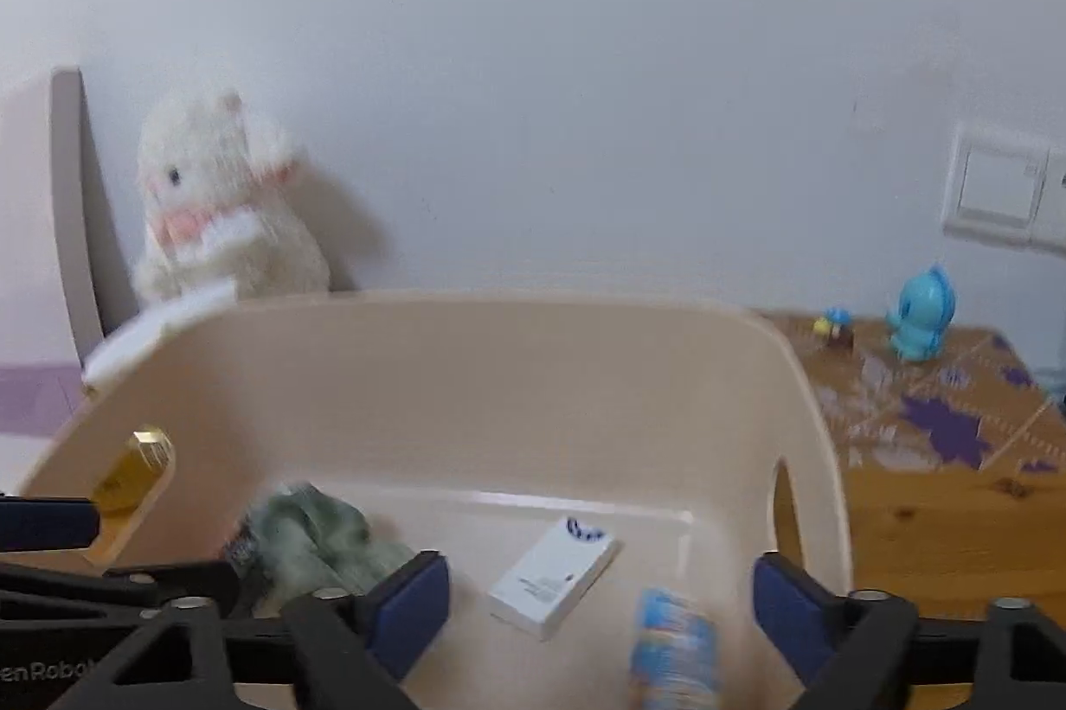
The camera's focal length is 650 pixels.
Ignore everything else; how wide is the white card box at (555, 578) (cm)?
3.4 centimeters
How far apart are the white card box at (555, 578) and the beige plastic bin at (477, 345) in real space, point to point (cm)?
11.4 centimeters
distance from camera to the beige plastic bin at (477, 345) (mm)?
296 millimeters
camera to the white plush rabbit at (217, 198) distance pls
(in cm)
38.8 centimeters
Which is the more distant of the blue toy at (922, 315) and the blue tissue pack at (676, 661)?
the blue toy
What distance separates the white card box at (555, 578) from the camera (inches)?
11.3 inches
